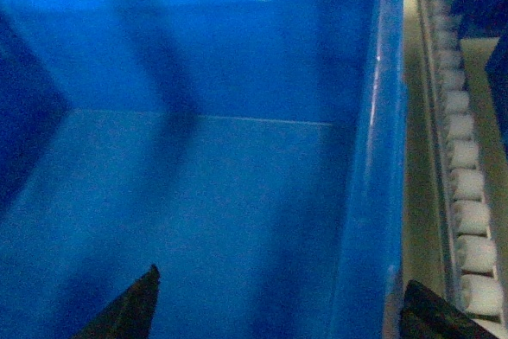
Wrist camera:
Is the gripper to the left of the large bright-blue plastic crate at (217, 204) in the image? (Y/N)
N
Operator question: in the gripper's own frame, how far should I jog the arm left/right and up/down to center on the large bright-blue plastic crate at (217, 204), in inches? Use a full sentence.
The sideways and vertical offset from the gripper's axis to the large bright-blue plastic crate at (217, 204) is 1.3 in left and 3.5 in down.
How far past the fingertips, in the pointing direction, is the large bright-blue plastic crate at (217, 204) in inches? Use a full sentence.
The forward distance from the fingertips along the tool axis to the large bright-blue plastic crate at (217, 204) is 7.6 in.
